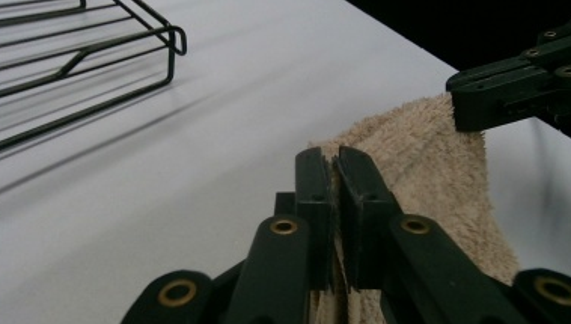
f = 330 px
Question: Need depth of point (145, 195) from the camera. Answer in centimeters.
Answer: Point (145, 195) is at a depth of 17.9 centimetres.

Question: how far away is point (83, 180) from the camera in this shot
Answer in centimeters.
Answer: In camera coordinates, point (83, 180) has a depth of 17.6 centimetres.

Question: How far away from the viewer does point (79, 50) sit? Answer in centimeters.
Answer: Point (79, 50) has a depth from the camera of 23.6 centimetres.

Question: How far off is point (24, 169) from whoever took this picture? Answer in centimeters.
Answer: Relative to the camera, point (24, 169) sits at a depth of 17.2 centimetres.

